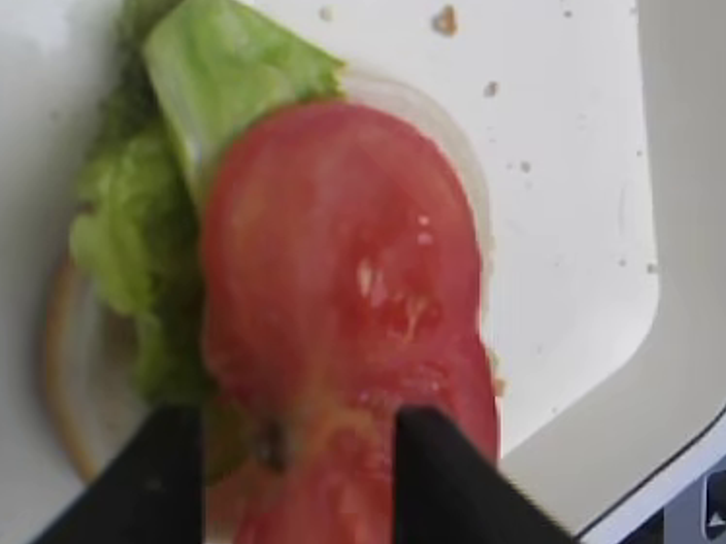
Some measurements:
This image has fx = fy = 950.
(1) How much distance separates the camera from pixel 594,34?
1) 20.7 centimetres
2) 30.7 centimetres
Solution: 1)
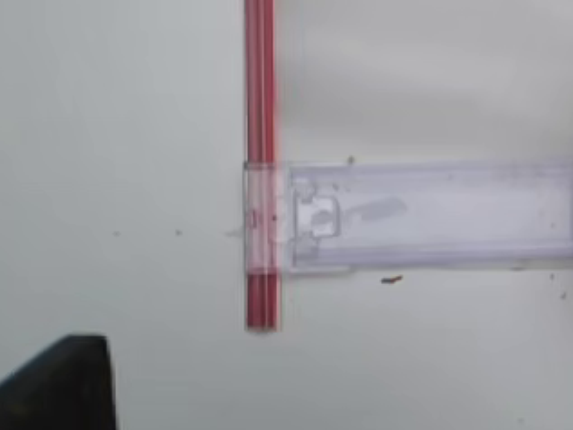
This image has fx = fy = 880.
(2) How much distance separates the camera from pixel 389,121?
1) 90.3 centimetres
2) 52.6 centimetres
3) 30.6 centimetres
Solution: 3)
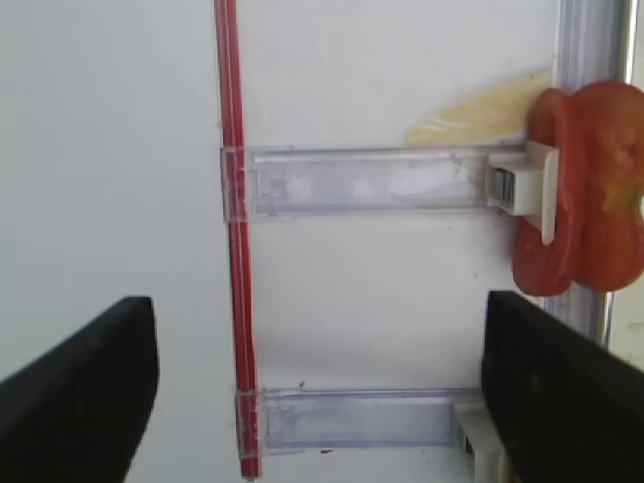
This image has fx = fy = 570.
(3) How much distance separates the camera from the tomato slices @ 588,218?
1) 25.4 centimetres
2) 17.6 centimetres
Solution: 1)
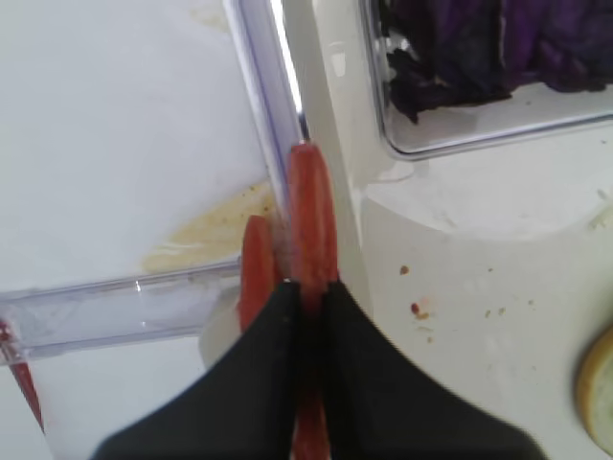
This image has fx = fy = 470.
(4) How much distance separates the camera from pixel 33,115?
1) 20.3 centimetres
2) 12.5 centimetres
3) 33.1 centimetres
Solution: 1)
